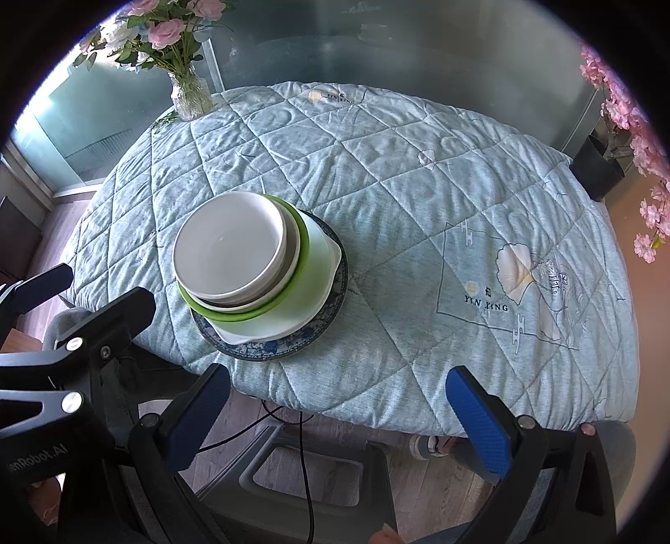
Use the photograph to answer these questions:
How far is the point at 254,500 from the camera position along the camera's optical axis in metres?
0.242

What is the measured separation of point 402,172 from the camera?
333 millimetres

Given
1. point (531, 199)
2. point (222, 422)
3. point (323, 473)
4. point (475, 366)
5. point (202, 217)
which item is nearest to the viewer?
point (202, 217)

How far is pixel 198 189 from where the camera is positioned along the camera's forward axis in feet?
1.095

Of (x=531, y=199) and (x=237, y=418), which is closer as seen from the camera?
(x=531, y=199)

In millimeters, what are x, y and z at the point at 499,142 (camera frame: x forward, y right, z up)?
(375, 325, 295)

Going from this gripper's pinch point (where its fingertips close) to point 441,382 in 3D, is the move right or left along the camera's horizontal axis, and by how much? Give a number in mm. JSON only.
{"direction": "right", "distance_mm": 101}

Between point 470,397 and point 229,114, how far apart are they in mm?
609

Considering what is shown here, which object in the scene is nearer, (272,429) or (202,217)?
(202,217)

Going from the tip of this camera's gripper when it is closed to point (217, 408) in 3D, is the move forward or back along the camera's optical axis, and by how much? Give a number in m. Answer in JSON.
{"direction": "back", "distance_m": 0.037}

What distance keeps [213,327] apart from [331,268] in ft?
0.419

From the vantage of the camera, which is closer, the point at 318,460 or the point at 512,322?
the point at 512,322

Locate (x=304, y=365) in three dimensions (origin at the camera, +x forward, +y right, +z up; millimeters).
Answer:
(236, -32, -73)

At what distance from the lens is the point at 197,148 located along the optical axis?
383mm

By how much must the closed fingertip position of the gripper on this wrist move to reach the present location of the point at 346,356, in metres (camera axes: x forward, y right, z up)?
(0.111, 0.007, -0.028)

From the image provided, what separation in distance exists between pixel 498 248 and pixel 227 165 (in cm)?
41.5

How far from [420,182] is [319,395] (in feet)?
0.980

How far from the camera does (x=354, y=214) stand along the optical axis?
304 millimetres

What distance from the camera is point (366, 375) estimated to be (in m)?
0.233

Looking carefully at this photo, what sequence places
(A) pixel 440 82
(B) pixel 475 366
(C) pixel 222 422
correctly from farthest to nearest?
(C) pixel 222 422 → (A) pixel 440 82 → (B) pixel 475 366

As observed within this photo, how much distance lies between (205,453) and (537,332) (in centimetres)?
90.3

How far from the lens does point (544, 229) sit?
294 millimetres

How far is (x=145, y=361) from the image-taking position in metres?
0.289

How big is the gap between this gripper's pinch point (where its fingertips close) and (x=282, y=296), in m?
0.084

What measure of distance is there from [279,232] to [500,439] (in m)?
0.195

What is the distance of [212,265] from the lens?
203mm

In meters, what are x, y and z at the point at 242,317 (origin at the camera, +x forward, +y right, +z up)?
(0.187, -0.073, -0.022)
